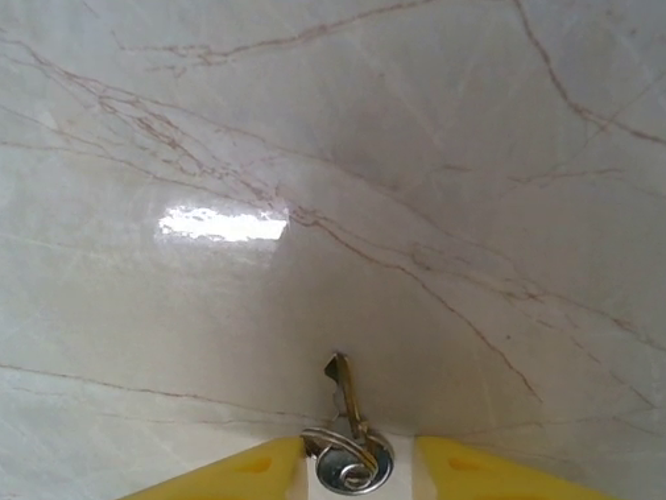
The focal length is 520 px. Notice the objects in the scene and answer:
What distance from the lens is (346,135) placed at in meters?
0.07

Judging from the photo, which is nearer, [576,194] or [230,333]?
[576,194]

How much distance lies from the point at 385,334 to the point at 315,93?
0.121 feet

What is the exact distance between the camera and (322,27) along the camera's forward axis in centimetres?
6.1

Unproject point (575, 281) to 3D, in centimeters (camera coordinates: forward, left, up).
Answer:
(6.8, -3.2, -0.4)

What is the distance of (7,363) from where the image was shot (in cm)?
10.5

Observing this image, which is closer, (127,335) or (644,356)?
(644,356)

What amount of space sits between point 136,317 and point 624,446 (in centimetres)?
8.3

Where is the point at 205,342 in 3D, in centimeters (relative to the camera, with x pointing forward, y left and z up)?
(8.9, 2.2, -1.6)

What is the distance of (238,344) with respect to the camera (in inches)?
3.45

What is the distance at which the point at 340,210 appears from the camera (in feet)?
0.23

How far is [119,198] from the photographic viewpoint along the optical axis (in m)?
0.08

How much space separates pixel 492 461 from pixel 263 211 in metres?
0.05

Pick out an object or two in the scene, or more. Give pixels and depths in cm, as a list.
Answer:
- key (346, 401): 8.6 cm

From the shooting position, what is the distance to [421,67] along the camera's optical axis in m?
0.06

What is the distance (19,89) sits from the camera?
0.07 meters

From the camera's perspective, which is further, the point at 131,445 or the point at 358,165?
the point at 131,445

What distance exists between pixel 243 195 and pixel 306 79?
19 mm
